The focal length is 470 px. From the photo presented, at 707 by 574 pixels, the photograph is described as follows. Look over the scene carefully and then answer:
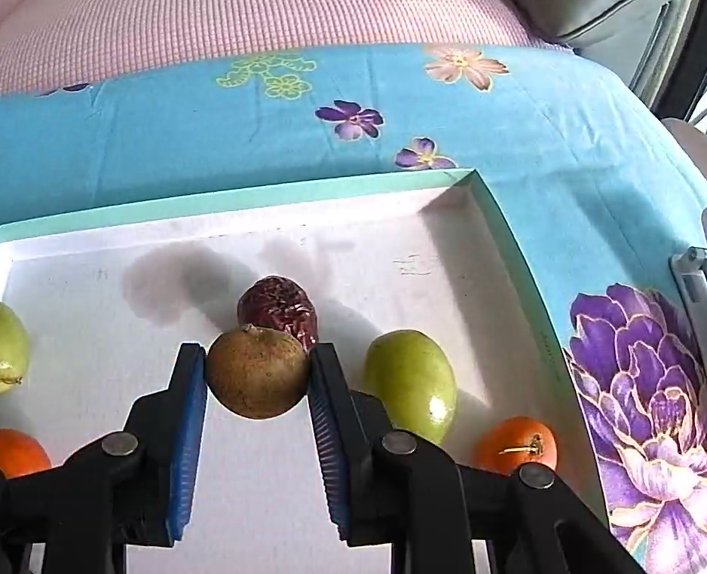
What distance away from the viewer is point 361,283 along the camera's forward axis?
0.783 ft

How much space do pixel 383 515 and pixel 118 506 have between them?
0.149 feet

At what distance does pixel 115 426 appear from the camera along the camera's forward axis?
0.185m

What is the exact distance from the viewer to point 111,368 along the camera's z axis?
0.651 ft

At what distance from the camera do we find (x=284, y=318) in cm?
19.3

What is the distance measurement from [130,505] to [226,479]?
0.403 feet

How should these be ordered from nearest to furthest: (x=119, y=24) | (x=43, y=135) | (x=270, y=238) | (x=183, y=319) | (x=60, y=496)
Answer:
(x=60, y=496) → (x=183, y=319) → (x=270, y=238) → (x=43, y=135) → (x=119, y=24)

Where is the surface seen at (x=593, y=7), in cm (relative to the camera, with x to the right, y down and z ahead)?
(29.8, -29.9, 41.0)

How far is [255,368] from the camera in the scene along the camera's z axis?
111 mm

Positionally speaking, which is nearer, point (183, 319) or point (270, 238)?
point (183, 319)

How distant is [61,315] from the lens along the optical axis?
0.684 ft

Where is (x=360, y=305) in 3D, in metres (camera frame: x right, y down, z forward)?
(0.004, 0.009, 0.232)

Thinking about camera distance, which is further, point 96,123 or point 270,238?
point 96,123

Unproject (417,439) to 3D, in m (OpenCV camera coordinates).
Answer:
(0.013, 0.029, 0.086)

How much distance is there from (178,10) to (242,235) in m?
0.315

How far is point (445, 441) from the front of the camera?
20.0cm

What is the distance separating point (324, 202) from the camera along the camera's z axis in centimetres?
24.6

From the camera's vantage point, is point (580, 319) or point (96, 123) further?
point (96, 123)

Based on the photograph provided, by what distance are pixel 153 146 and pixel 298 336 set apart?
18.4 centimetres

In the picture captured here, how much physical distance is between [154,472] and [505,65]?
41.6cm

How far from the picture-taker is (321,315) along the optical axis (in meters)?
0.227

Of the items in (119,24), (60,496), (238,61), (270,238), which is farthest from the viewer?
(119,24)

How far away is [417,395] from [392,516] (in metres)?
0.106
